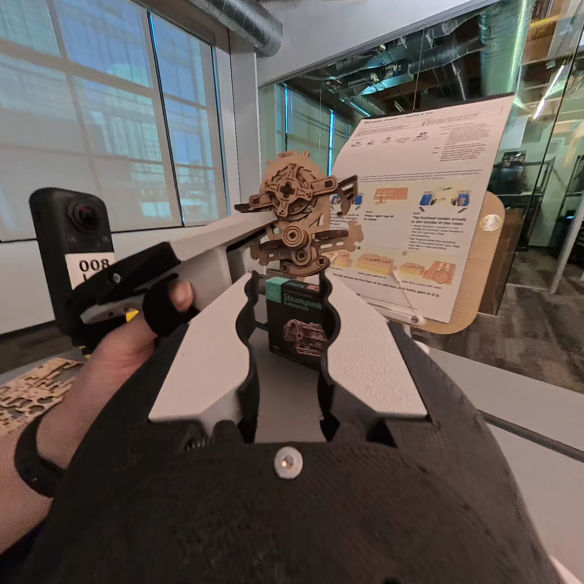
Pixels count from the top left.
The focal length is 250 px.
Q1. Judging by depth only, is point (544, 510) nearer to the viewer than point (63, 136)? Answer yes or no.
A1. yes

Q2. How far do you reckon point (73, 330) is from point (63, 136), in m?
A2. 2.93 m

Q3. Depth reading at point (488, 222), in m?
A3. 0.37 m

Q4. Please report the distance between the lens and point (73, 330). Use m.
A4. 0.18 m

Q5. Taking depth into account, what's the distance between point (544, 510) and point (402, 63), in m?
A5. 4.70 m

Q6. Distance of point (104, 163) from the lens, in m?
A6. 2.34 m

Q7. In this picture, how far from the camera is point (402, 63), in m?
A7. 3.33 m

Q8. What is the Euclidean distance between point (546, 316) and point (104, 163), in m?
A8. 4.44 m

